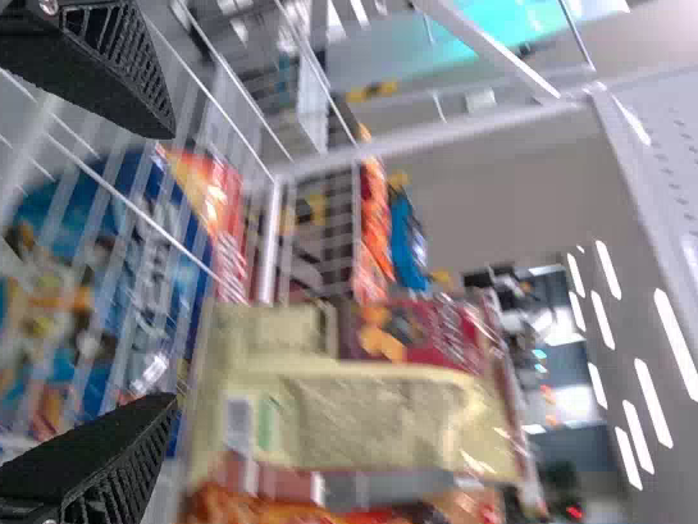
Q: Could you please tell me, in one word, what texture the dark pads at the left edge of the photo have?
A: Ridged
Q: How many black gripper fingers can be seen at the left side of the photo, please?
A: Two fingers
Q: Find out if pixel (314,450) is farther than 20 centimetres from the camera
Write 1 for yes and 0 for no.
A: 1
Q: Give the 3D distance separating pixel (445,369) and pixel (169,305). Answer in cm.
A: 22.7 centimetres
Q: Along the viewing direction, how far away is the cream bag seen at (360,409)? Answer in cm.
A: 33.8 centimetres
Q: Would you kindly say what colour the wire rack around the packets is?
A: White
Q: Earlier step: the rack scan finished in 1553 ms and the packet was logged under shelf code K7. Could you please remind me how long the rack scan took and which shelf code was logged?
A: The rack scan took 1553 ms, and the shelf code logged was K7.
